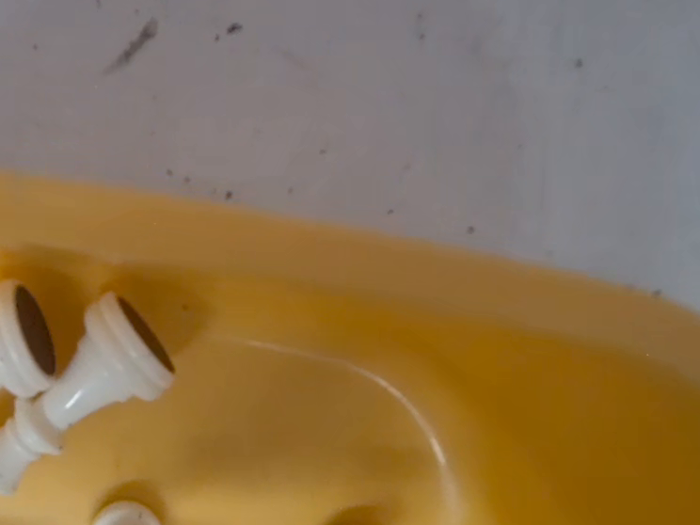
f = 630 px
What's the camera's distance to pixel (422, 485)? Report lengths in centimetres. Pixel (422, 485) sits about 13.6 centimetres away.
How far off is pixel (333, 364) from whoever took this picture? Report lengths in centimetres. 12.8 centimetres.
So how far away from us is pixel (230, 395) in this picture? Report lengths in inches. The depth is 4.8 inches.
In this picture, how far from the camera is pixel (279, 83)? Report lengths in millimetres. Depth: 128 millimetres.
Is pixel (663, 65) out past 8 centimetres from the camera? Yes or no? yes
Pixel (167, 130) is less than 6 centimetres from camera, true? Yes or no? no
